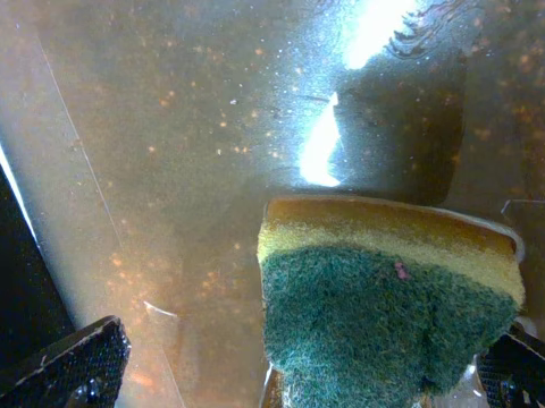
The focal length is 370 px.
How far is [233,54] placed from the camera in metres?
0.091

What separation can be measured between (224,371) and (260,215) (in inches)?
2.17

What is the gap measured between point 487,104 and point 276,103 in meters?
0.048

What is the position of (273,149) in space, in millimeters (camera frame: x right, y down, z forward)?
(0, -14, 94)

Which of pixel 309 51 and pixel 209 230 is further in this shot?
pixel 209 230

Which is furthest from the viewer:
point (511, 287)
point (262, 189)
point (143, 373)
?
point (143, 373)

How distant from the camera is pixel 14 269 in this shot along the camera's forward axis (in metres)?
0.119

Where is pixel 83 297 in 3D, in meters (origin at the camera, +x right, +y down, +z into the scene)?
(-0.062, 0.031, 0.125)

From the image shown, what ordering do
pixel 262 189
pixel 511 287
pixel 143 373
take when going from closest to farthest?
pixel 511 287 < pixel 262 189 < pixel 143 373

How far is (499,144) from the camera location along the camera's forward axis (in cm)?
7.8

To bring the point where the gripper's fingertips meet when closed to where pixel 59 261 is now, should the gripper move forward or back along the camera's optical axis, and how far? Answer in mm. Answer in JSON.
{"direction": "forward", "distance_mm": 29}

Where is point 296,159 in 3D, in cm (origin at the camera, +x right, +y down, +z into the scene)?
(0.6, -1.1, 9.3)

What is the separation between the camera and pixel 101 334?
88 mm

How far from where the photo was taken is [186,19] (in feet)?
0.301

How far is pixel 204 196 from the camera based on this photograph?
0.104 metres

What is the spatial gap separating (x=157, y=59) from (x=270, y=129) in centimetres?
3.5

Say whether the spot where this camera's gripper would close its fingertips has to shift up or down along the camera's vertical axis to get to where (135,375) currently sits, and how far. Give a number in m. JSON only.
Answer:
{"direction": "down", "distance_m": 0.024}

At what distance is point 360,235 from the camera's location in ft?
0.264

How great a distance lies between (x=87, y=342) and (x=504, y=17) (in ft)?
0.366

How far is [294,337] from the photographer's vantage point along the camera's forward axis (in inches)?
3.21

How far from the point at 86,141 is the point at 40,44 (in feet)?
0.092

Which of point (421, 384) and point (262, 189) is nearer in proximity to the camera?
point (421, 384)

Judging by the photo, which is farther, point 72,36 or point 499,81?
point 72,36

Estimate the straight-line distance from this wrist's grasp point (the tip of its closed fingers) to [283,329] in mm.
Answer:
14

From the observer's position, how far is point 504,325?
0.073m

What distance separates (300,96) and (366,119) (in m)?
0.017

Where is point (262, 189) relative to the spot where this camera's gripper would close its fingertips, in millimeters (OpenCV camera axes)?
(-10, -38, 4)
